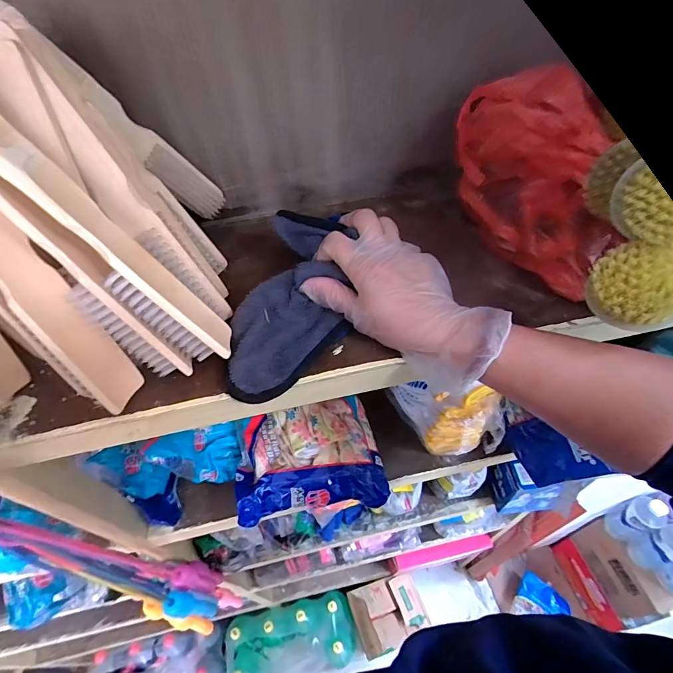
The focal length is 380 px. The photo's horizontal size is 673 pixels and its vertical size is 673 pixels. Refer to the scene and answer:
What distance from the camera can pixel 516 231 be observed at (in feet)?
1.166

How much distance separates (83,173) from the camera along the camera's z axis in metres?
0.246

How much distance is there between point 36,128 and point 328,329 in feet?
0.731

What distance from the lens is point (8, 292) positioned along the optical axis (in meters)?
0.225

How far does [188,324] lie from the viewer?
0.267 metres

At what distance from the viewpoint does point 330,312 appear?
0.321m

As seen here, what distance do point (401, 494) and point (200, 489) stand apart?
345 mm

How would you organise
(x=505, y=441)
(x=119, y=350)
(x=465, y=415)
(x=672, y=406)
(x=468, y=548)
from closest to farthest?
1. (x=672, y=406)
2. (x=119, y=350)
3. (x=465, y=415)
4. (x=505, y=441)
5. (x=468, y=548)

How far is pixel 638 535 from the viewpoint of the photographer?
115.5cm

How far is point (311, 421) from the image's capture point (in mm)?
523

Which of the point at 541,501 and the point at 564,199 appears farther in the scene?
the point at 541,501

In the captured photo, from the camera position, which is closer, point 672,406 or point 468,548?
point 672,406

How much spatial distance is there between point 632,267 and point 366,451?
37.6 centimetres

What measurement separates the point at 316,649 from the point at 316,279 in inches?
53.70

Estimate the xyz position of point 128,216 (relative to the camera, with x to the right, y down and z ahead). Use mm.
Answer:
(-146, -84, 267)

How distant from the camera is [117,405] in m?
0.281

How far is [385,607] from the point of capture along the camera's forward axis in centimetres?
125.9

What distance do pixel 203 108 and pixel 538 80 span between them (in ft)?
1.024

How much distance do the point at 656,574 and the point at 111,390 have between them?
5.310 feet

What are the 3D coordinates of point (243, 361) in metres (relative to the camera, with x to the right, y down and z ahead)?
(-0.072, 0.019, 0.293)

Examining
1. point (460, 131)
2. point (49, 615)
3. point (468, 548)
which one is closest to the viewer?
point (460, 131)

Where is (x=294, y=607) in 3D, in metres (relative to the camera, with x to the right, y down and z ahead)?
(-0.145, 0.930, 1.306)

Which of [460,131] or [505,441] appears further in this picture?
[505,441]
